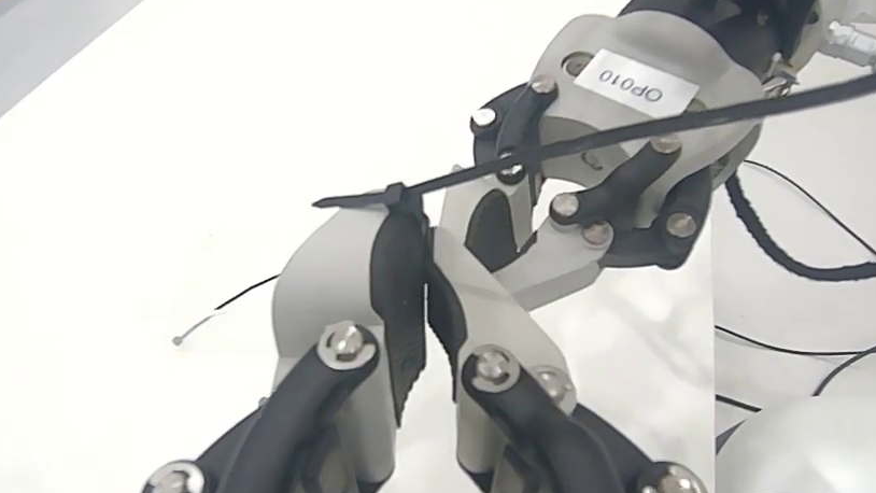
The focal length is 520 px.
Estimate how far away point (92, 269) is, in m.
0.348
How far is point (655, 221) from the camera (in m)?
0.148
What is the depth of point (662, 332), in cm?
31.7
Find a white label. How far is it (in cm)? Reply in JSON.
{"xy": [616, 76], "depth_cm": 16.3}
